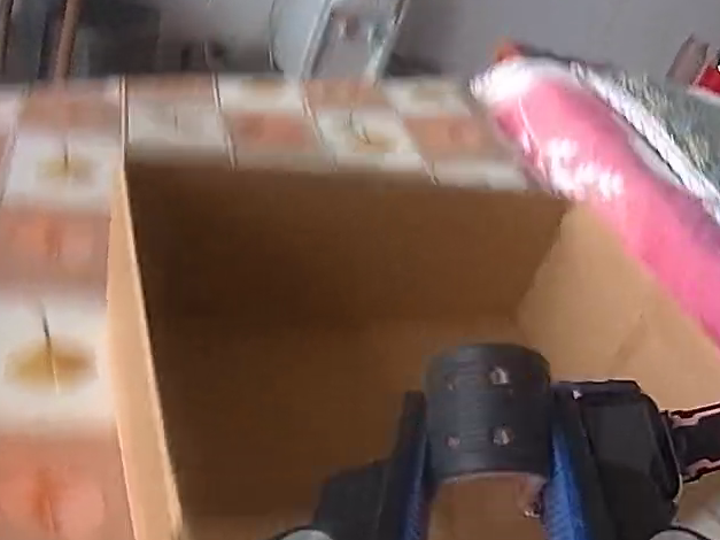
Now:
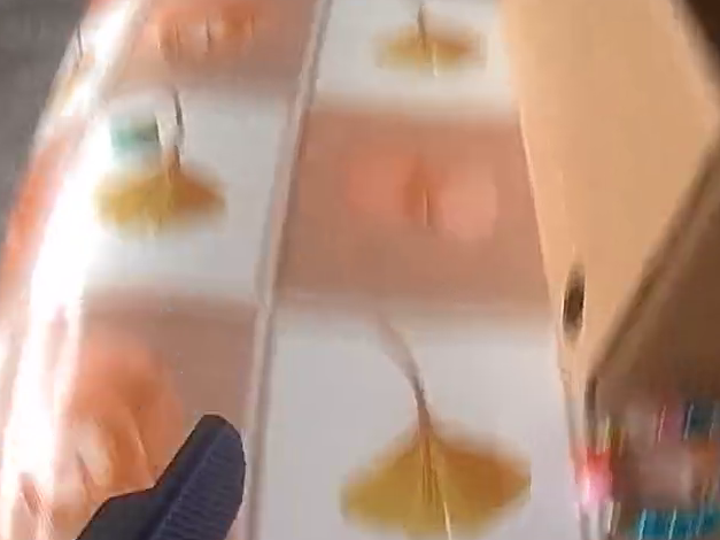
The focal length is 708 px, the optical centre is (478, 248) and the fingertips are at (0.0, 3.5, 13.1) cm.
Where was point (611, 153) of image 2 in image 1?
[157, 498]
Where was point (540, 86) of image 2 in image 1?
[126, 414]
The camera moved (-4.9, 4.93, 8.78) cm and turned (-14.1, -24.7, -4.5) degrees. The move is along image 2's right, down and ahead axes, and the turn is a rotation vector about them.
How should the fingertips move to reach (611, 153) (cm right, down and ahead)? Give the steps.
Same point in image 1: (157, 498)
Lens distortion: too large to triangulate
Estimated depth ≈ 18.0 cm
Right of the camera = (x − centre x) × depth ÷ focal length = (611 − 478) × 18.0 ÷ 708 = 3.4 cm
Down from the camera = (y − centre y) × depth ÷ focal length = (153 − 248) × 18.0 ÷ 708 = -2.4 cm
From the fingertips = (right, down, depth) − fingertips = (3.4, -2.4, 18.0) − (0.0, 3.5, 13.1) = (3.4, -5.9, 4.9) cm
Would closing now pinch that exact spot? no
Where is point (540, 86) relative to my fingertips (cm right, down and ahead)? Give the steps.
Same point in image 1: (126, 414)
Lens distortion: too large to triangulate
Estimated depth ≈ 25.3 cm
Right of the camera = (x − centre x) × depth ÷ focal length = (540 − 478) × 25.3 ÷ 708 = 2.2 cm
Down from the camera = (y − centre y) × depth ÷ focal length = (86 − 248) × 25.3 ÷ 708 = -5.8 cm
From the fingertips = (right, down, depth) − fingertips = (2.2, -5.8, 25.3) − (0.0, 3.5, 13.1) = (2.2, -9.3, 12.2) cm
Would closing now pinch that exact spot? no
